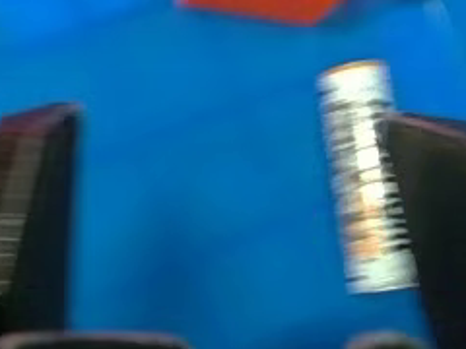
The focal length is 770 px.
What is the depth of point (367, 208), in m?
0.15
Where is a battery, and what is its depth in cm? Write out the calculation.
Location: (354, 92)
Edge pixels: (351, 62), (382, 289)
Span in pixels = √((382 - 351)² + (289 - 62)²) = 229 px
Real span ≈ 4.6 cm
Distance from the camera = focal length · real span / span in pixels = 770 · 4.6 / 229 = 15.5 cm
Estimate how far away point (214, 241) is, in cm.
15.3
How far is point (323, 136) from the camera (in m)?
0.16
